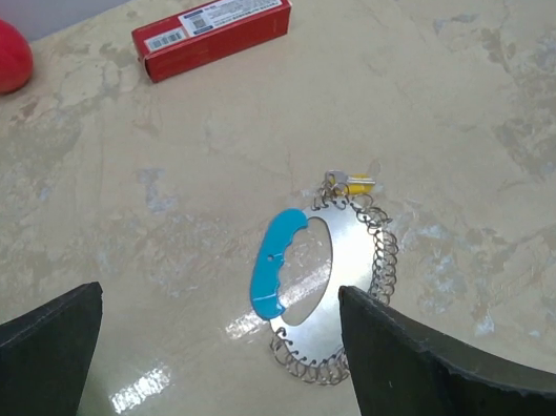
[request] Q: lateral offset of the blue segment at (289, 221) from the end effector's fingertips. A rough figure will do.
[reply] Right 6cm.
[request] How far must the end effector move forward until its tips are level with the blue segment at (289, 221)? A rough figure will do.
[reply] Around 20cm.
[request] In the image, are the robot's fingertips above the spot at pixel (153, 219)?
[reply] No.
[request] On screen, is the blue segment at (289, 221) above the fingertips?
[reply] Yes.
